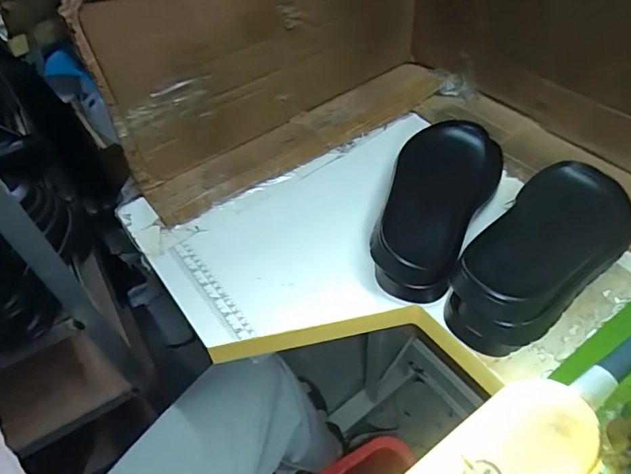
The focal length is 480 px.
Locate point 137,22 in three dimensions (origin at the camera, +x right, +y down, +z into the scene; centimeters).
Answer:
(-21.9, -26.5, 58.5)

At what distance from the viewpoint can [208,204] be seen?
617 mm

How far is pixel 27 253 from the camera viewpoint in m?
0.551

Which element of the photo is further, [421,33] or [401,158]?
[421,33]

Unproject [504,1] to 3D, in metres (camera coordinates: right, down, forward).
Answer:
(0.256, -0.319, 0.643)

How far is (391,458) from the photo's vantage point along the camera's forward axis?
2.772ft

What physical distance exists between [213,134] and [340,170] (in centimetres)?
18.0

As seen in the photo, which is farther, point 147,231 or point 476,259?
point 147,231

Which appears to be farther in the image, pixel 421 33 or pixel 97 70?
pixel 421 33

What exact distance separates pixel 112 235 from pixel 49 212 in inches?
23.86

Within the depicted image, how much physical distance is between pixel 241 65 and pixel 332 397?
2.463ft

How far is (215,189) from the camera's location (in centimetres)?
62.7

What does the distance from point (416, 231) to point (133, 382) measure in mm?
566

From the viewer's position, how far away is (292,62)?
65.4 centimetres

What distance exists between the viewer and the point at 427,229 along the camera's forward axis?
20.80 inches

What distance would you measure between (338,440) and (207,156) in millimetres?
623

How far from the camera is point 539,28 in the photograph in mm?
629

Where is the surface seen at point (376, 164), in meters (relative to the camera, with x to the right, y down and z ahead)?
(0.080, -0.095, 0.624)

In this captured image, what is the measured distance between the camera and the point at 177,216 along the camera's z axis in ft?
1.971

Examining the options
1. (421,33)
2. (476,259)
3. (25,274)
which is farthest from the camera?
(421,33)

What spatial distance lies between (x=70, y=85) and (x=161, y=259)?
598 millimetres

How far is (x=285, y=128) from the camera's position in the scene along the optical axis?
69.4cm

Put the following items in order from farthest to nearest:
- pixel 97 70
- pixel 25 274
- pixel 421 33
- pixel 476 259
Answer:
pixel 421 33 > pixel 25 274 > pixel 97 70 > pixel 476 259
